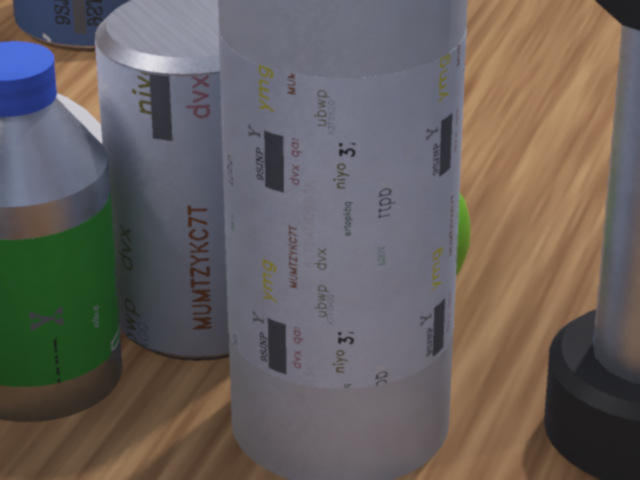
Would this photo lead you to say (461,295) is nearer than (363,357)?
No

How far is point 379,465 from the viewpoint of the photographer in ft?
1.99

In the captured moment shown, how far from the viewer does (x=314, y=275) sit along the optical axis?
56.6cm

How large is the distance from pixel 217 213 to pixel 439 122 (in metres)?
0.11

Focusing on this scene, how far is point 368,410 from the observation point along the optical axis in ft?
1.95

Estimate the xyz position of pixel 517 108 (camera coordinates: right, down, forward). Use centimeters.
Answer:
(9.1, -6.1, 84.7)

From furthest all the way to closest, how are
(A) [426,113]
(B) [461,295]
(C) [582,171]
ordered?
1. (C) [582,171]
2. (B) [461,295]
3. (A) [426,113]

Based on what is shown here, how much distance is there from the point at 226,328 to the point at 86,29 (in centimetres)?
27.7

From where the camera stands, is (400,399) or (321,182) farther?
(400,399)

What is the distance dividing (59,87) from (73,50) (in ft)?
0.13

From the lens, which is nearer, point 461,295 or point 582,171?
point 461,295

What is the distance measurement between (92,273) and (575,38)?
37.3 cm

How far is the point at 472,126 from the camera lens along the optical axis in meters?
0.83

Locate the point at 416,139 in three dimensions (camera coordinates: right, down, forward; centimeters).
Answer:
(2.9, -3.0, 54.9)

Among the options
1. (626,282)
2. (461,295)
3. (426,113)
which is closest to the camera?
(426,113)

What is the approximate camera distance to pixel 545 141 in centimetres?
81.9

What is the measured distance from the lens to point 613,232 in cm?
58.2

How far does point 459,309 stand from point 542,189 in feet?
0.34

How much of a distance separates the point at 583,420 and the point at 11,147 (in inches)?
8.14

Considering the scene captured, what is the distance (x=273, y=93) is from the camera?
0.54 meters

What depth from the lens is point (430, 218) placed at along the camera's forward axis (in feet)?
1.86

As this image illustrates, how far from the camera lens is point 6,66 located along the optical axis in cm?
59.7

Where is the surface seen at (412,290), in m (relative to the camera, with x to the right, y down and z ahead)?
(0.029, 0.016, 0.576)
